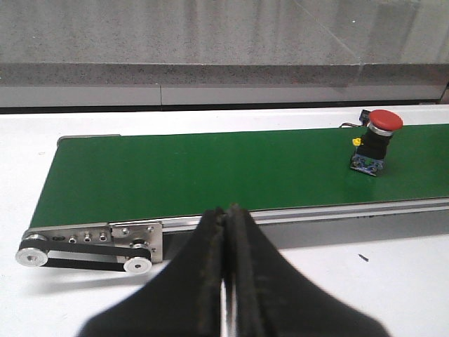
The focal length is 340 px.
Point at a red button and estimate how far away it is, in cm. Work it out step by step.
Pixel: (386, 119)
Edges: (370, 113), (401, 127)
Size in pixels = √((401 − 370)² + (127 − 113)²) = 34 px
Actual size ≈ 3.9 cm
Depth = focal length × actual size / size in pixels = 340 × 3.9 / 34 = 39.0 cm
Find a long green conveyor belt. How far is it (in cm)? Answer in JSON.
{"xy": [105, 179], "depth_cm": 40.1}
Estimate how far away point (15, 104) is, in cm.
61.1
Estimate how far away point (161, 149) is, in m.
0.45
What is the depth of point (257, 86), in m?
0.66
